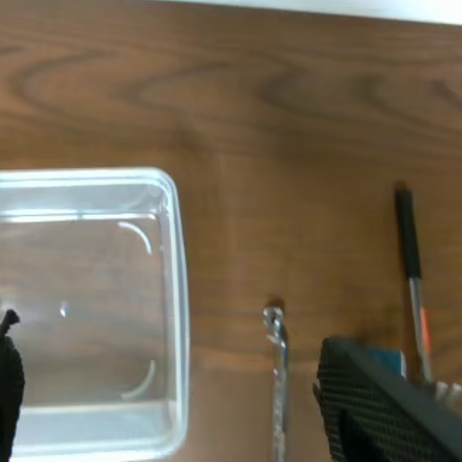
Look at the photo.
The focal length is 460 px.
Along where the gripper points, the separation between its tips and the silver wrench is 25 cm.
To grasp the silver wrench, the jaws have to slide right.
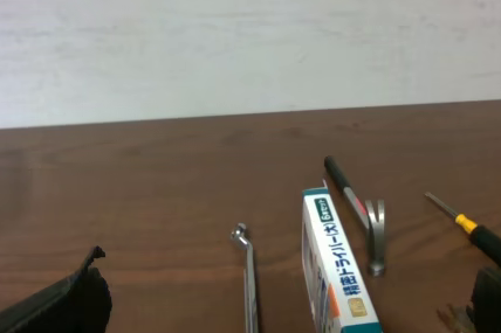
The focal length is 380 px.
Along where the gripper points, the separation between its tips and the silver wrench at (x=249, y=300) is 15 cm.
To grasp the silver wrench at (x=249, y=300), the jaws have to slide left.
